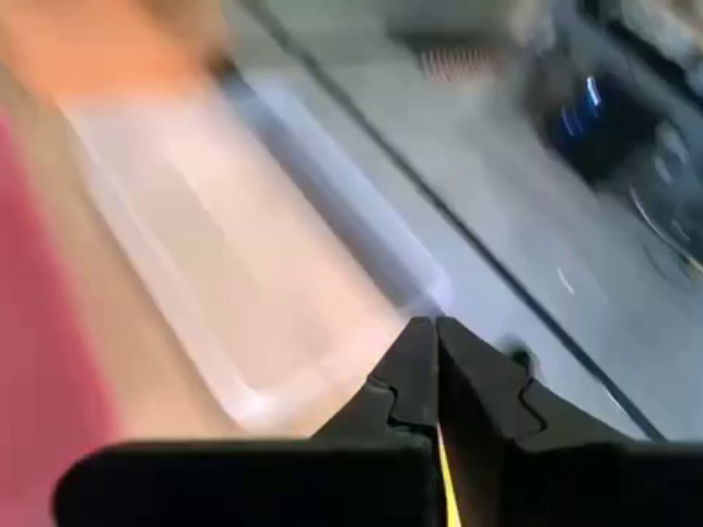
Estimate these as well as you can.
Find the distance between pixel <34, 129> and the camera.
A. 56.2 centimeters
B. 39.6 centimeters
B. 39.6 centimeters
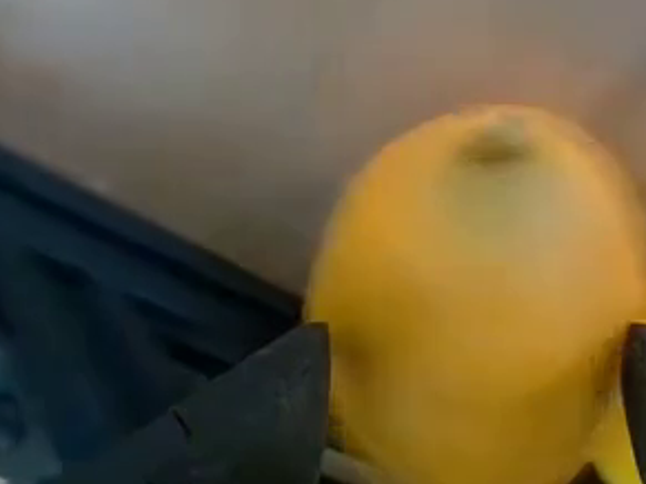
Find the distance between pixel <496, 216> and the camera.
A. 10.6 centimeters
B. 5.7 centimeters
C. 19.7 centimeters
A. 10.6 centimeters
